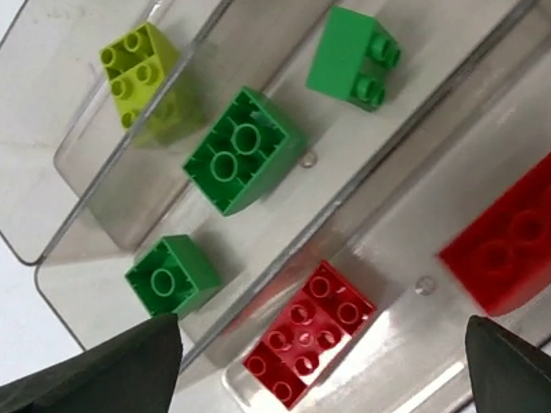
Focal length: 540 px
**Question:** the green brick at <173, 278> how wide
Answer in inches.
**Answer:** 1.4

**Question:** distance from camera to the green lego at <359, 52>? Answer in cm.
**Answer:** 19.8

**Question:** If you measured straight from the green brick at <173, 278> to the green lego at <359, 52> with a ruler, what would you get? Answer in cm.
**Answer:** 13.1

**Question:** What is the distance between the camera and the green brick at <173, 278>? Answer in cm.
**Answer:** 24.9

